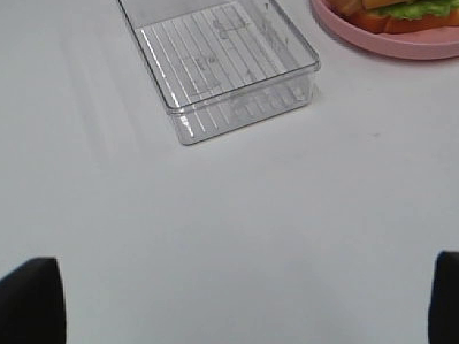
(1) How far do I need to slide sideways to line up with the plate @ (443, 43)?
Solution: Approximately 0.179 m right.
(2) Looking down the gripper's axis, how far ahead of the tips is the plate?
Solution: Estimated 0.395 m.
